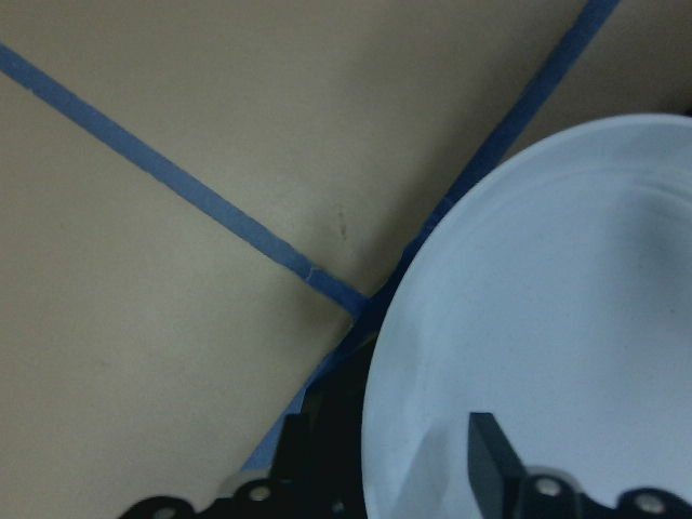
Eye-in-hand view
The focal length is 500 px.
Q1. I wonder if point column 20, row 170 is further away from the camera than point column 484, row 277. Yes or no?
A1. yes

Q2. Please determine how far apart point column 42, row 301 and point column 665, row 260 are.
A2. 255 millimetres

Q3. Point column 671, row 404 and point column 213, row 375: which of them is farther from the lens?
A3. point column 213, row 375

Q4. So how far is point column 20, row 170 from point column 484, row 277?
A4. 194 millimetres

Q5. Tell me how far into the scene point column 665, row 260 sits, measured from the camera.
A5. 183 millimetres

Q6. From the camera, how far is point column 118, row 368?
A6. 228 millimetres

